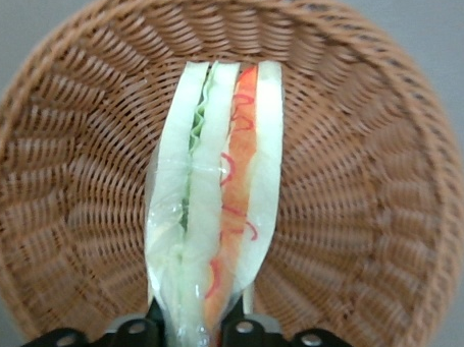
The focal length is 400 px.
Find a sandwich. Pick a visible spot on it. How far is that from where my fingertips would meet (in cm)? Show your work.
Where the fingertips would meet: at (202, 297), depth ≈ 16.3 cm
Sandwich: at (214, 197), depth ≈ 15.2 cm
Forward = object depth - fingertip depth = 15.2 - 16.3 = -1.1 cm
Right of the fingertips ≈ 0.5 cm
Down from the fingertips ≈ -4.2 cm
Straight-line distance = √(forward² + right² + down²) = √((-1.1)² + 0.5² + (-4.2)²) = 4.4 cm
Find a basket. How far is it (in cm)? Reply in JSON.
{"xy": [57, 177], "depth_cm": 27.5}
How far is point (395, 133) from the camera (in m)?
0.232
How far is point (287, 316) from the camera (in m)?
0.286
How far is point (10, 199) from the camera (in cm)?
25.2
